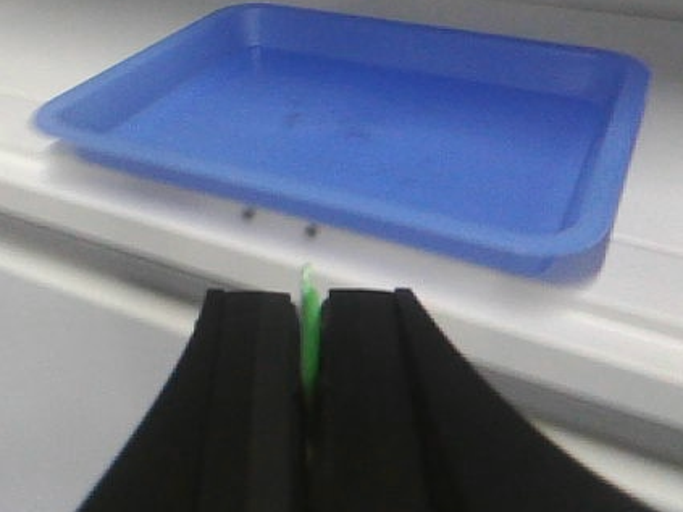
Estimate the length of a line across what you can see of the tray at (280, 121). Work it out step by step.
Physical span: about 32.7 cm
Endpoints: (67, 92), (625, 170)
Apparent span = sqrt((625 - 67)^2 + (170 - 92)^2) = 563 px
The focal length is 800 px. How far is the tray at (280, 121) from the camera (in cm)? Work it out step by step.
Distance = focal length * physical span / apparent span = 800 * 32.7 / 563 = 46.5 cm
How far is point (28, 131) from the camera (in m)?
0.526
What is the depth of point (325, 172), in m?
0.459
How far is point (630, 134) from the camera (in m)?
0.430
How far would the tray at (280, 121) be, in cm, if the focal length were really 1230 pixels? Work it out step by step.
Distance = focal length * physical span / apparent span = 1230 * 32.7 / 563 = 71.4 cm
